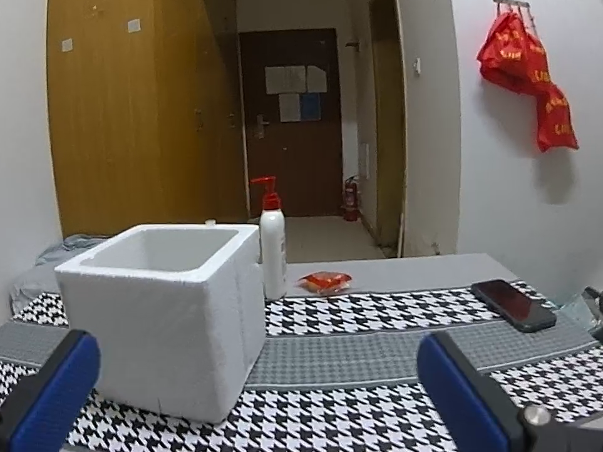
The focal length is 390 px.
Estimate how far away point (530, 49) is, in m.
1.128
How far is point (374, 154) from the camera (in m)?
3.042
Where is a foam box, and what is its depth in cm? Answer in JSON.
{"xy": [171, 298], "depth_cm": 31.6}
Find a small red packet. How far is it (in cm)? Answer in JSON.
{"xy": [324, 284], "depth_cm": 63.1}
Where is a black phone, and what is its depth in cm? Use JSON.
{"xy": [512, 304], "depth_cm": 49.2}
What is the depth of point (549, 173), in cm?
134.5
